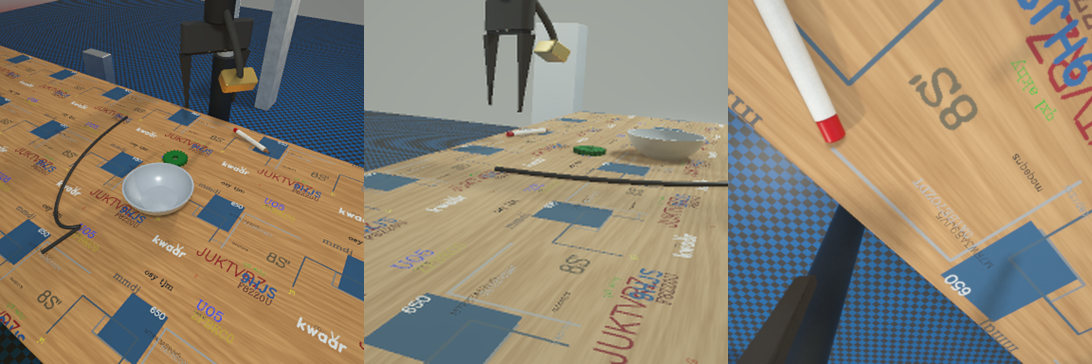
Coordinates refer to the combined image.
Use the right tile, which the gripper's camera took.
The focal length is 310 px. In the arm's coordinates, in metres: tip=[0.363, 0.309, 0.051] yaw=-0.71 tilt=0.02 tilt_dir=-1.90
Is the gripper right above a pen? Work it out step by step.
Pen: pixel (801, 67)
Spot straight below the gripper: (947, 194)
Gap right in the image: about -0.062 m
Gap up in the image: about 0.069 m
Image right, in the arm's axes = (cos(yaw), sin(yaw)) = (cos(-0.71), sin(-0.71)) = (0.758, -0.652)
Image up, in the arm's axes = (-sin(yaw), cos(yaw)) = (0.652, 0.758)
Move = gap right * image right + gap up * image up = -0.062 * (0.758, -0.652) + 0.069 * (0.652, 0.758) = (-0.002, 0.093) m
Goal = tip + move = (0.363, 0.309) + (-0.002, 0.093) = (0.361, 0.402) m
Length of the move = sqrt((-0.002)^2 + 0.093^2) = 0.093 m
Lined up (within 0.02 m)? 0.093 >= 0.02, so no
